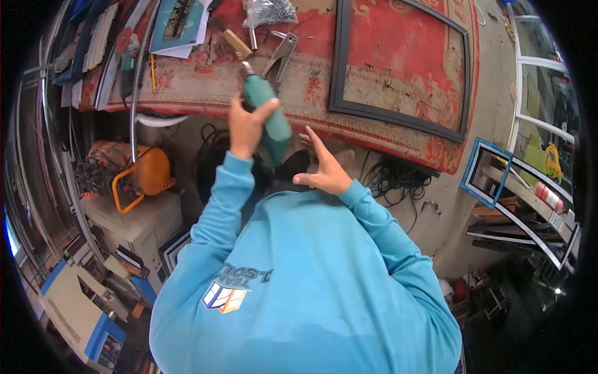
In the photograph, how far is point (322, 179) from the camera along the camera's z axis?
398mm

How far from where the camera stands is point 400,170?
1332mm

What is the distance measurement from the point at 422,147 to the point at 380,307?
0.566m

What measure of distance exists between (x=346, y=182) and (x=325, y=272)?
0.224 m

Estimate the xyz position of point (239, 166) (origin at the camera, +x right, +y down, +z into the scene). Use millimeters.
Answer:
(-105, -24, 345)

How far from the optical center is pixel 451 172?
57.5cm

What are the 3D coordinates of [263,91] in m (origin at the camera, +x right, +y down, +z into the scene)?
(-0.065, -0.178, 0.356)

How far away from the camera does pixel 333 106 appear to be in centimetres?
51.5

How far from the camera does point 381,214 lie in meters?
0.383

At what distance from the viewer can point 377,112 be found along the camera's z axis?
0.519 metres

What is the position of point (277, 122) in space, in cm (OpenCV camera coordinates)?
(-3.5, -11.1, 36.0)

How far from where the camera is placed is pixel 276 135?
358mm

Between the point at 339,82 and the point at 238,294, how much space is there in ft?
1.756

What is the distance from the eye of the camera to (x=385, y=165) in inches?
53.38

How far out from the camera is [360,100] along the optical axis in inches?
19.92

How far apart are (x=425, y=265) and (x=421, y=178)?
132.5cm

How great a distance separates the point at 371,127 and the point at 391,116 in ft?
0.264

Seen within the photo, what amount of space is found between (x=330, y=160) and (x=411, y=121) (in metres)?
0.364
